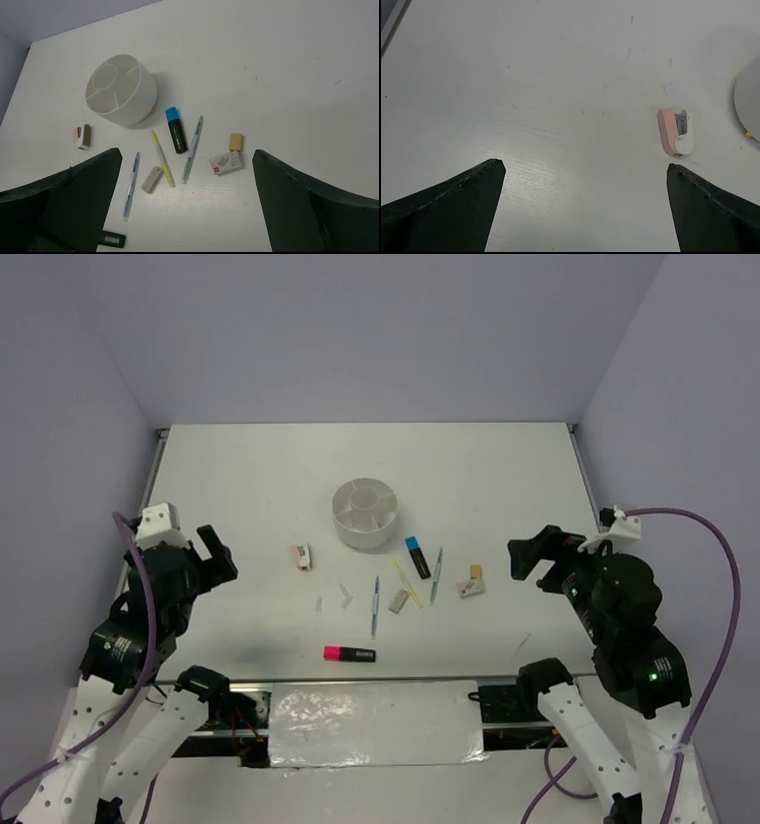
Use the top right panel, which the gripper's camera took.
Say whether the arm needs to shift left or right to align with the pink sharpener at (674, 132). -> right
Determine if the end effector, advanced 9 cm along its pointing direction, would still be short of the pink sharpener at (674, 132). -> yes
